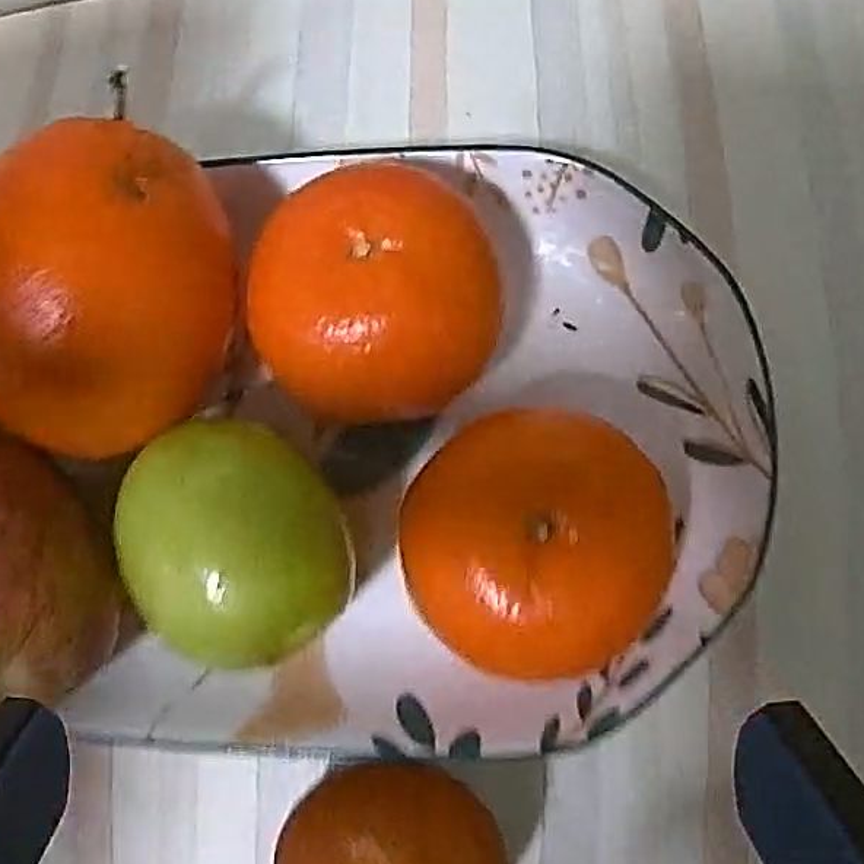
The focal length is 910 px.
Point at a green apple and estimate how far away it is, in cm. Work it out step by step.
Location: (229, 540)
Endpoints: (154, 440), (300, 646)
Apparent size = √((300 − 154)² + (646 − 440)²) = 252 px
Real size ≈ 5.7 cm
Depth = focal length × real size / apparent size = 910 × 5.7 / 252 = 20.6 cm
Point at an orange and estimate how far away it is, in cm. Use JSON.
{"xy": [92, 244], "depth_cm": 19.0}
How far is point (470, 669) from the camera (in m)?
0.225
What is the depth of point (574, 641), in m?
0.189
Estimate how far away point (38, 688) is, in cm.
20.5
